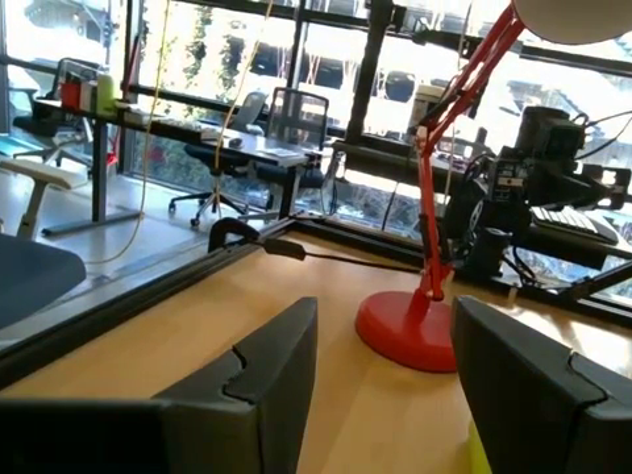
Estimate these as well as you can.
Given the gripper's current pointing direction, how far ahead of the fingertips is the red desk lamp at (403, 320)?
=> about 0.340 m
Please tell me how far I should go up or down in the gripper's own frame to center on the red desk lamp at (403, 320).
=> down by 0.202 m
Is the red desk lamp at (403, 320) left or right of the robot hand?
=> right
